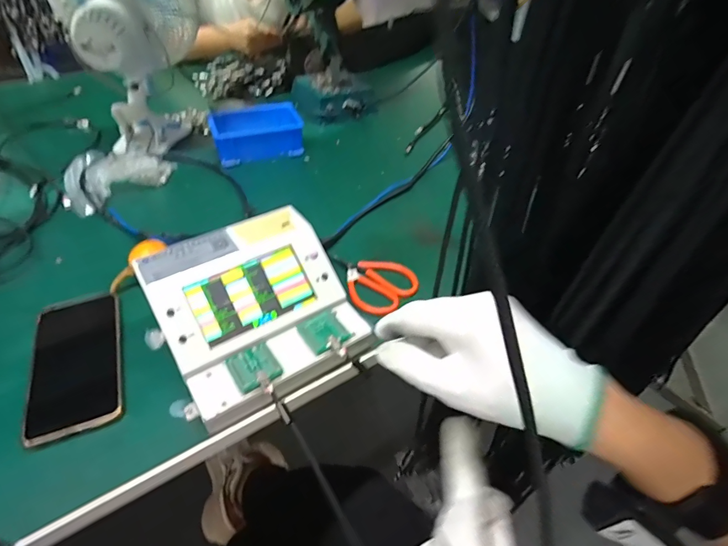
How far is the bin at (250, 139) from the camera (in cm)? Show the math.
Edges: (213, 139), (303, 125)
Physical size ≈ 15.6 cm
Size in the image = √((303 - 213)² + (139 - 125)²) = 91 px
Focal length ≈ 420 px
Distance = focal length × physical size / size in the image = 420 × 15.6 / 91 = 72.0 cm
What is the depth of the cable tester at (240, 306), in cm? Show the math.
Edges: (168, 348), (333, 266)
Physical size ≈ 18.0 cm
Size in the image = √((333 - 168)² + (348 - 266)²) = 184 px
Distance = focal length × physical size / size in the image = 420 × 18.0 / 184 = 41.1 cm
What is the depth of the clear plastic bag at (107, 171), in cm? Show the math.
Edges: (64, 205), (168, 160)
Physical size ≈ 17.1 cm
Size in the image = √((168 - 64)² + (205 - 160)²) = 113 px
Distance = focal length × physical size / size in the image = 420 × 17.1 / 113 = 63.6 cm
